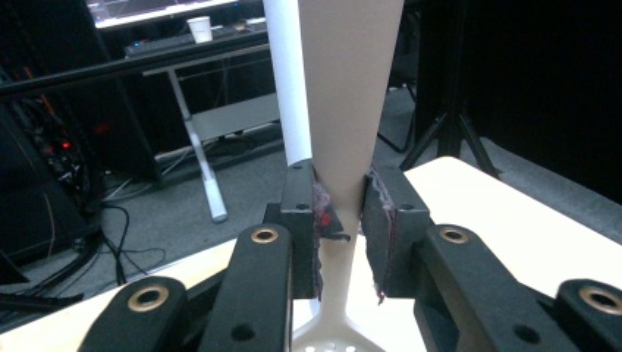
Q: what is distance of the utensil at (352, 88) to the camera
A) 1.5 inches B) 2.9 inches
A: B)
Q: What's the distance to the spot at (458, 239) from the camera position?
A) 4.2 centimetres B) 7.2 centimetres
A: B)
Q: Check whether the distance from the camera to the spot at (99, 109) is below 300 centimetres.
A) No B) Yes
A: B)
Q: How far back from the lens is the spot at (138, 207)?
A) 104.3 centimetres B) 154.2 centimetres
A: B)
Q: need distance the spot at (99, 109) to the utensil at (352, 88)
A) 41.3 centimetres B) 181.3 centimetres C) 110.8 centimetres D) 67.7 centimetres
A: B)
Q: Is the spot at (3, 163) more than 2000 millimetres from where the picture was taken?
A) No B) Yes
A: A)
